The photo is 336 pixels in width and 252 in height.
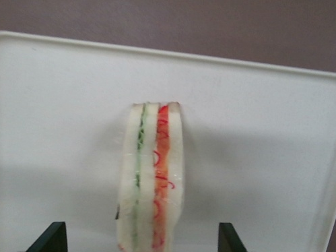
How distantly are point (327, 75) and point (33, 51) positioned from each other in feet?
0.915

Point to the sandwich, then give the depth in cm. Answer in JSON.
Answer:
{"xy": [150, 181], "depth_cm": 20.0}

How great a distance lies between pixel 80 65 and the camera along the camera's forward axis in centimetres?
24.8

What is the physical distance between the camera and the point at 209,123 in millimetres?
260

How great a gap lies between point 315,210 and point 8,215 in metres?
0.331

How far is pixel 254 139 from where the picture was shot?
26.4 centimetres

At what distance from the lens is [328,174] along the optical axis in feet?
0.893

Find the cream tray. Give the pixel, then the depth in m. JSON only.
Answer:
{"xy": [48, 112], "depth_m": 0.255}

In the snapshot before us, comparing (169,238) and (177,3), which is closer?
(169,238)

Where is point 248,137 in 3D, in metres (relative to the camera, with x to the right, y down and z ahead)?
(0.081, 0.012, 0.264)

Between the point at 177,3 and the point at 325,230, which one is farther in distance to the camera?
the point at 325,230

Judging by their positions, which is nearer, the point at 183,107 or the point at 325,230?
the point at 183,107

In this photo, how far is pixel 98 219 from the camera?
0.275m

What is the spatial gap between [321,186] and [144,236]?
0.196 meters

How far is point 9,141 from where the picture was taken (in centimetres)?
25.8

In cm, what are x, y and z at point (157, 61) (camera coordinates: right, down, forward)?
(-1.0, -6.0, 24.9)

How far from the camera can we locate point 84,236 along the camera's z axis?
0.278m

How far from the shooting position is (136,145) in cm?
20.9

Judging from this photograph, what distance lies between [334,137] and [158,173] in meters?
0.190
